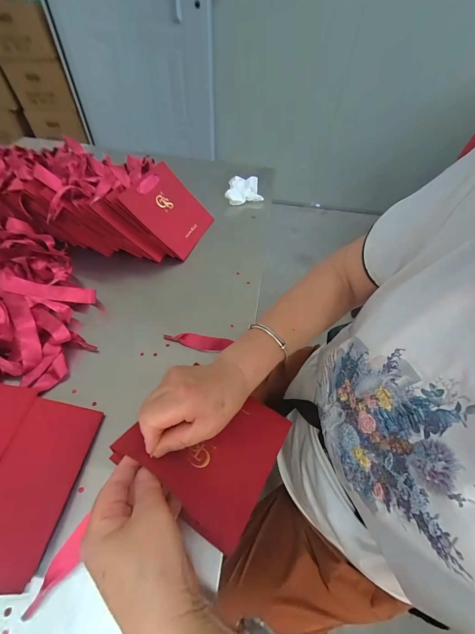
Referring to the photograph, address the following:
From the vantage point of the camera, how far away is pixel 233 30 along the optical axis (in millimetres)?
255

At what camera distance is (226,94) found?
1.342 ft

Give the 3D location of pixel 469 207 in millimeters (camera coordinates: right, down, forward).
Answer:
(171, -80, 202)

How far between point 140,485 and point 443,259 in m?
0.298

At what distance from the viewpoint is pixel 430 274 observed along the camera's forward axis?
211 millimetres

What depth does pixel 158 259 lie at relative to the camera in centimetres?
47.7

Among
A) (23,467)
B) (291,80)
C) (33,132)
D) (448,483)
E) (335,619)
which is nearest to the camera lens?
(448,483)

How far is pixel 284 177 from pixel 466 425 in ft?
2.515

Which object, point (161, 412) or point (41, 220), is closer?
point (161, 412)

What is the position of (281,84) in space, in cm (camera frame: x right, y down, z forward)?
(7.0, -36.8, 43.2)

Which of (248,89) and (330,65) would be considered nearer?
(248,89)

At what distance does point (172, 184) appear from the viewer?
0.503 metres

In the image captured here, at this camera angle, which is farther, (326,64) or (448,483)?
(326,64)

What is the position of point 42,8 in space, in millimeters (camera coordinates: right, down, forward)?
(-929, -1465, 1302)

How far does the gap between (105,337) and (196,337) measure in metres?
0.175

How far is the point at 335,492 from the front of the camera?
326 millimetres

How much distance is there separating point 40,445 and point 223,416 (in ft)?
0.624

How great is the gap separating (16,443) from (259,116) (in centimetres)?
61.2

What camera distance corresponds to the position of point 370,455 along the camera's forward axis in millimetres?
257

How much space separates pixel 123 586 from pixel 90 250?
0.461 metres

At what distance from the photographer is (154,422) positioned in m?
0.233

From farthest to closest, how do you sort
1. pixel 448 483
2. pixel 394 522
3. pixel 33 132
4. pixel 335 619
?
pixel 33 132 > pixel 335 619 > pixel 394 522 > pixel 448 483

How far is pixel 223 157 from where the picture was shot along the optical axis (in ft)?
2.163
